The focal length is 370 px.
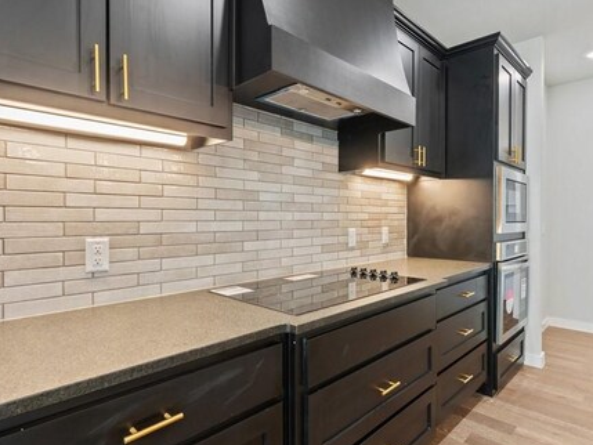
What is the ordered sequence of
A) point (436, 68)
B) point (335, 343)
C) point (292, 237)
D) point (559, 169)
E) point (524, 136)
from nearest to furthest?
point (335, 343) → point (292, 237) → point (436, 68) → point (524, 136) → point (559, 169)

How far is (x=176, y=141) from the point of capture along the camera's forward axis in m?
1.47

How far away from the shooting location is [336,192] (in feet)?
7.63

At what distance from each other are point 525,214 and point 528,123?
2.69ft

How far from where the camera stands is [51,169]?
122 centimetres

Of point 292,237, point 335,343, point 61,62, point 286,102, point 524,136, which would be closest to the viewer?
point 61,62

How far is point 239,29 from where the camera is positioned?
4.43ft

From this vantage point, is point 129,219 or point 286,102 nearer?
point 129,219

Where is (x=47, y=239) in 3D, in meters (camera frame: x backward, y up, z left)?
(-1.21, -0.06, 0.81)

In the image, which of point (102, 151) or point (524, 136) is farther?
point (524, 136)

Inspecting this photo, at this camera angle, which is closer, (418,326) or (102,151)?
(102,151)

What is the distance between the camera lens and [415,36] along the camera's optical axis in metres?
2.41

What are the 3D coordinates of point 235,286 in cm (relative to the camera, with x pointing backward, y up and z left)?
(-172, -30, 28)

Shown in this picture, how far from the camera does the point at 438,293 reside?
6.29 feet

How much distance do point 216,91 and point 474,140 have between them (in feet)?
6.78

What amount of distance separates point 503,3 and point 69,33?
2862mm

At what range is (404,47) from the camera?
2302mm

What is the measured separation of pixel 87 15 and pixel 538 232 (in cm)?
348

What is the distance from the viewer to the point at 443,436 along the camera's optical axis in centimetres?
211

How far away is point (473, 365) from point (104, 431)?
7.36 feet

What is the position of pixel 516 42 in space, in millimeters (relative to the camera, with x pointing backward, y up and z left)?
(-3312, 1616, -1969)

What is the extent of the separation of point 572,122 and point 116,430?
5.17 m

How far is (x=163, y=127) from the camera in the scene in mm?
1187
